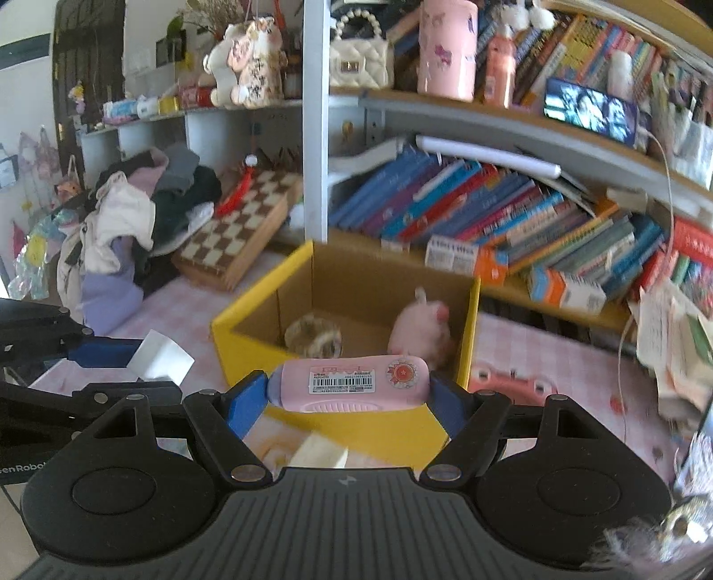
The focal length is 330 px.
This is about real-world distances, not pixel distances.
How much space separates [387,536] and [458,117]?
612 millimetres

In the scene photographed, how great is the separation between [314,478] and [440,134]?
2.444 feet

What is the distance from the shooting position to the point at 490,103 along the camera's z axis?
1.276 feet

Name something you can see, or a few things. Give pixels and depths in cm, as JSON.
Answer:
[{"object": "white block", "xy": [319, 451], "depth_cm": 28.9}, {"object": "barcode label", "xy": [350, 383], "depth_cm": 12.8}, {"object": "pink plush pig", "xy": [421, 333], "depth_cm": 38.3}, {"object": "charger", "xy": [161, 359], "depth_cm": 15.3}]

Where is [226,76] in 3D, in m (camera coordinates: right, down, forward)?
(-0.204, -0.379, 0.457)

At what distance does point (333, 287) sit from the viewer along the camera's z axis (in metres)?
0.483

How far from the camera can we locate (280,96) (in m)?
0.561

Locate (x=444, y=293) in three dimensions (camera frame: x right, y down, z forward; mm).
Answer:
(128, -4, 416)

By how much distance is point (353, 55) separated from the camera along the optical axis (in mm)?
424

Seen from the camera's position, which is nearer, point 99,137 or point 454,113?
point 454,113

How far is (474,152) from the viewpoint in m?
0.393

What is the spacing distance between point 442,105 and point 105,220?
58.2cm

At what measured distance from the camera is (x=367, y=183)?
61.1 centimetres

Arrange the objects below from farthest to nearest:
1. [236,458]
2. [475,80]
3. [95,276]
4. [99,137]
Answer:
1. [99,137]
2. [95,276]
3. [475,80]
4. [236,458]

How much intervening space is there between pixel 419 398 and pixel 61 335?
18.2cm

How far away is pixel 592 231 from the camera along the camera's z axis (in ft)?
1.459

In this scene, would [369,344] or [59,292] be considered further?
[59,292]

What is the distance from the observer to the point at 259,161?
75.4 cm
